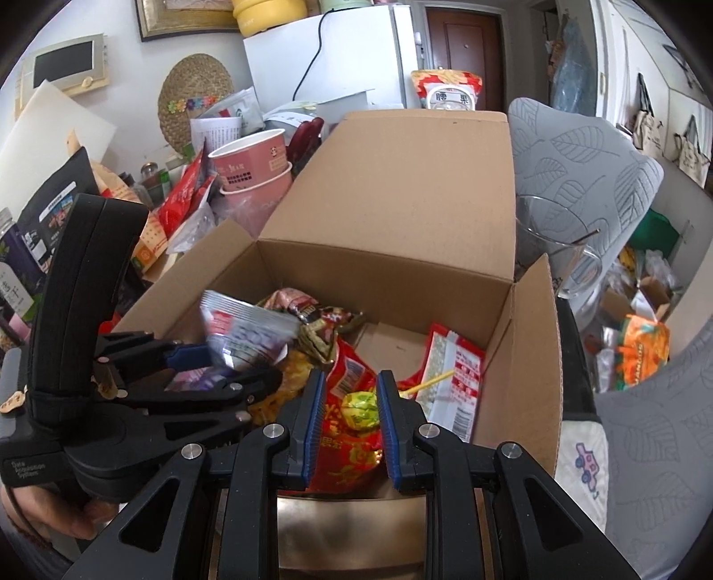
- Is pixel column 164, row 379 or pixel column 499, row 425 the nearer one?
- Pixel column 499, row 425.
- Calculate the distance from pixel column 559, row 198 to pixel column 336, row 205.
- 394 millimetres.
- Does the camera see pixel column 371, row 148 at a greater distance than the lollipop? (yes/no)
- Yes.
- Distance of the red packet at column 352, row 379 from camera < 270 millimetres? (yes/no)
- Yes.
